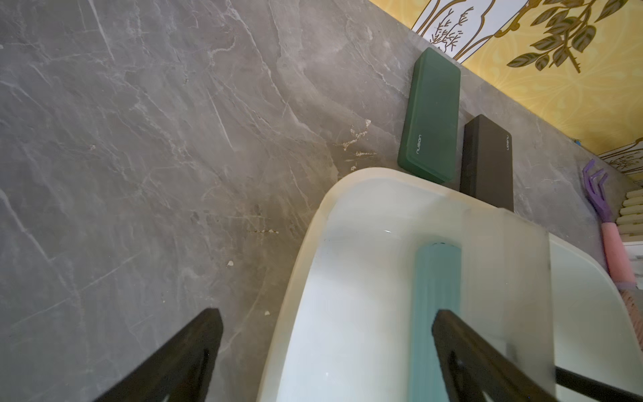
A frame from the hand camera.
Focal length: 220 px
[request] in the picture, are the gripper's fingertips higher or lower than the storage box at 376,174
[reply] lower
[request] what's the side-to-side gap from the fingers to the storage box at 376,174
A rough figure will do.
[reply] right 0.04m
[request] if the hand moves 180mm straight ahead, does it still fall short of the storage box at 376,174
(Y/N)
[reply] N
